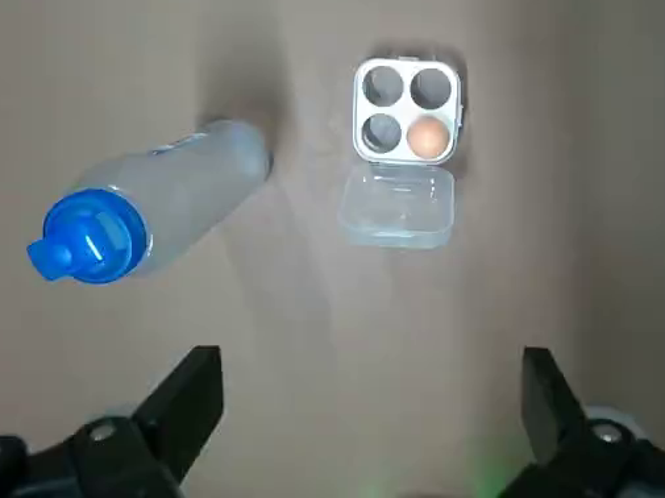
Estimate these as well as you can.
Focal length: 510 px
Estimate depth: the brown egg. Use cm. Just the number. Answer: 49.6
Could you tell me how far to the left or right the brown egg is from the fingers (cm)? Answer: 2.7 to the right
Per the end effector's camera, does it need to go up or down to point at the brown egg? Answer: up
